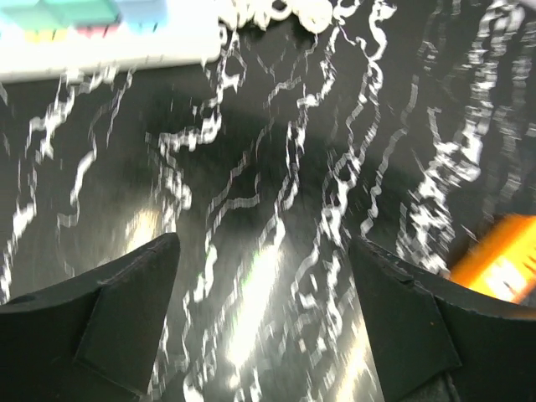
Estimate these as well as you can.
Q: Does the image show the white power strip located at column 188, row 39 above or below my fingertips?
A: In the image, the white power strip located at column 188, row 39 is above the fingertips.
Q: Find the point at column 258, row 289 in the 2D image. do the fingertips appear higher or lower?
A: The fingertips are higher in the 2D image.
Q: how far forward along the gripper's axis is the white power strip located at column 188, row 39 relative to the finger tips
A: 22.2 cm ahead.
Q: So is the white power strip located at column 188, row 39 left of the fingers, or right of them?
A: Confirmed: left.
